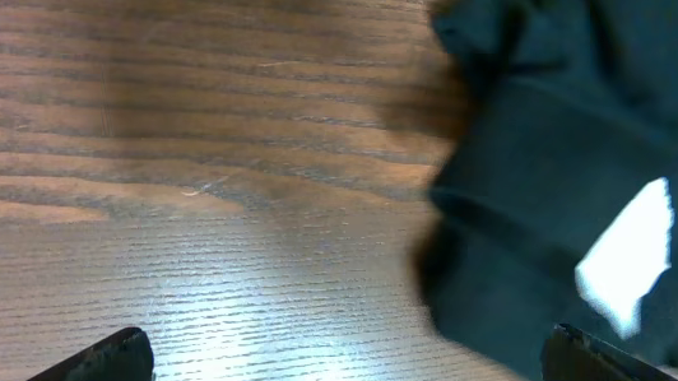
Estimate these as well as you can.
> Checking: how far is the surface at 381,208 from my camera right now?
219 mm
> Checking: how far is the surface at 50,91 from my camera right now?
179 mm
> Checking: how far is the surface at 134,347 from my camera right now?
88 mm
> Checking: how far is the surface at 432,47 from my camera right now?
219 mm
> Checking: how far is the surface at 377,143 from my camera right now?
216 mm
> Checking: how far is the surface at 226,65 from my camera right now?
195 mm
